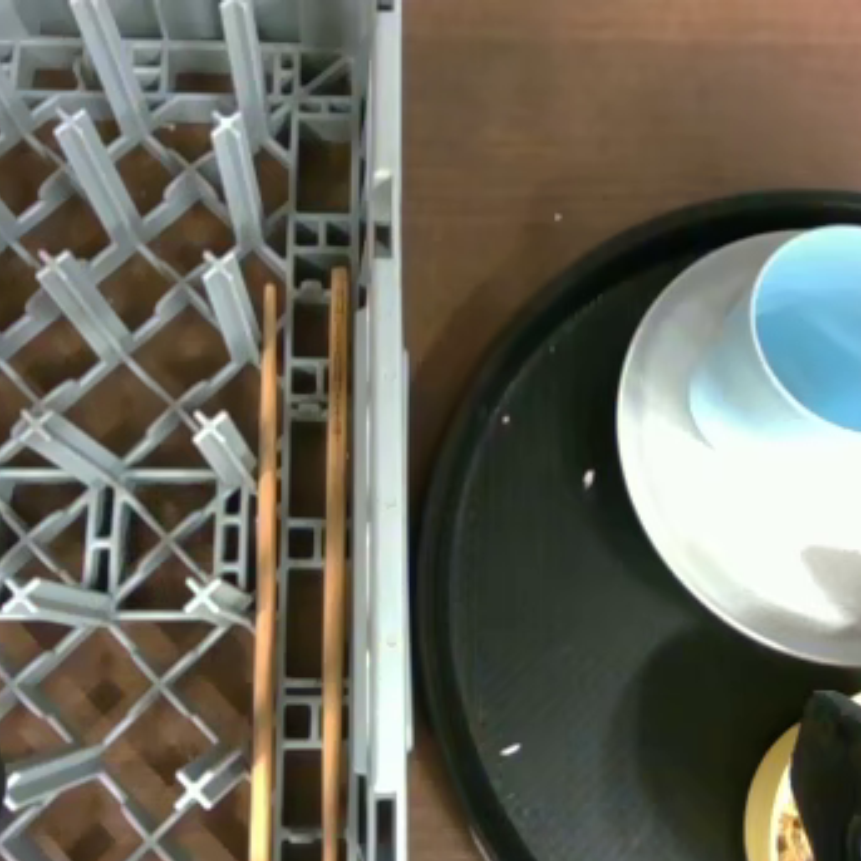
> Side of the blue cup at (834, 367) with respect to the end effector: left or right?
Right
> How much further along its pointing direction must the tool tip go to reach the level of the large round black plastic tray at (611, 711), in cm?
17 cm
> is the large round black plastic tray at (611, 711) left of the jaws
No
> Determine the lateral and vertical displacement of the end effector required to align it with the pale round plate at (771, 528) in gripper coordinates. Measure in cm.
16 cm right, 11 cm down
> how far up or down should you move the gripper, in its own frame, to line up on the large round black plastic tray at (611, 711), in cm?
16 cm down
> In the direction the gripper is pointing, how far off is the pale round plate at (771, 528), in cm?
22 cm
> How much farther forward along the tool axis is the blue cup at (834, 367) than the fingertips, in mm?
220 mm
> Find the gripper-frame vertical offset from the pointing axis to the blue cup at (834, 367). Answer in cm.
3 cm down
